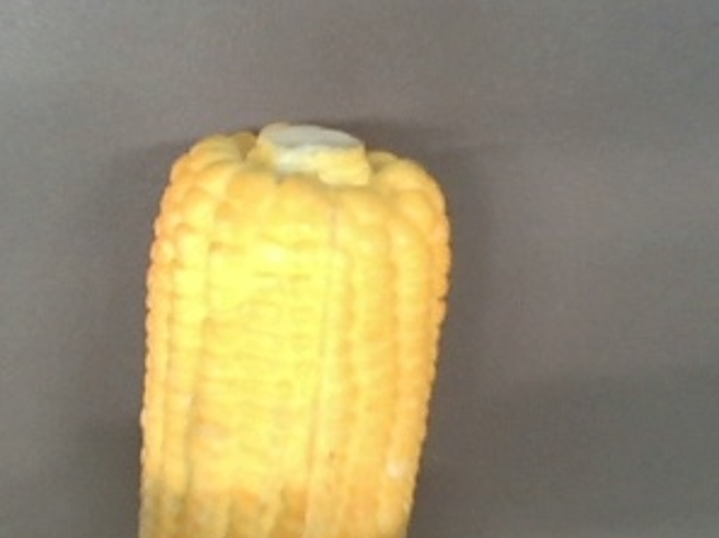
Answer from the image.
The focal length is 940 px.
How far off is the surface at (340, 388) from whoever took this picture? No need to be exact. Write numbers in words.
one hundred forty-seven millimetres

Find the distance between the surface at (541, 112) and the camera. No need to be exact. Write numbers in words.
one hundred eighty-one millimetres

what is distance of the surface at (291, 461) to the camera
No need to be exact. Write numbers in words.
one hundred fifty millimetres

